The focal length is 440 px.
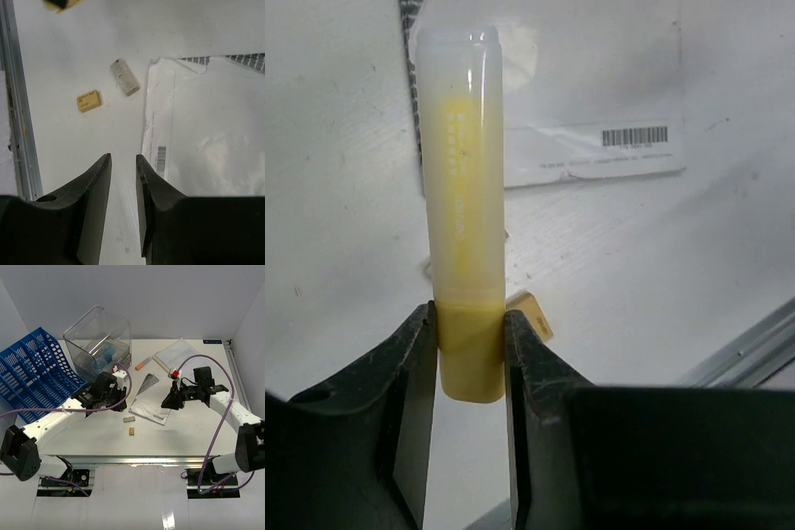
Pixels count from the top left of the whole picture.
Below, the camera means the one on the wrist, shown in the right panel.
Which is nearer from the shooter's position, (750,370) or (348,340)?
(348,340)

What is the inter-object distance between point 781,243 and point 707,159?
0.097m

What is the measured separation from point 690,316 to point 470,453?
0.625ft

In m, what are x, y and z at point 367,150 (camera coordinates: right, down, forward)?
(-0.096, -0.067, 0.247)

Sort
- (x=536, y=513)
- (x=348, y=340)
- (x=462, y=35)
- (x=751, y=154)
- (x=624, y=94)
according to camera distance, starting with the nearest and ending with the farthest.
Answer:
1. (x=536, y=513)
2. (x=462, y=35)
3. (x=348, y=340)
4. (x=624, y=94)
5. (x=751, y=154)

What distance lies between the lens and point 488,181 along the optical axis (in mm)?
127

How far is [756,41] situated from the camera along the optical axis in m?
0.324

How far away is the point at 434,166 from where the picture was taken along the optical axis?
4.83 inches

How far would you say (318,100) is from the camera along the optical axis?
23.4 cm

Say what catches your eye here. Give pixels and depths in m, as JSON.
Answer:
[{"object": "yellow marker", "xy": [462, 221], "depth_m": 0.128}]

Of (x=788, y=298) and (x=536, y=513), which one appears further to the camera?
(x=788, y=298)

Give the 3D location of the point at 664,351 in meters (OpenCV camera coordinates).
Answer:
(0.100, 0.065, 0.335)

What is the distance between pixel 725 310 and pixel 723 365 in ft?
0.151

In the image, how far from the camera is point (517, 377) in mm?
89

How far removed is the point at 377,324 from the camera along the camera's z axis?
0.861ft

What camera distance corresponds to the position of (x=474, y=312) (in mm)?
138

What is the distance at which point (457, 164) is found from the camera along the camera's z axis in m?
0.121

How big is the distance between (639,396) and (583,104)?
27.8 centimetres
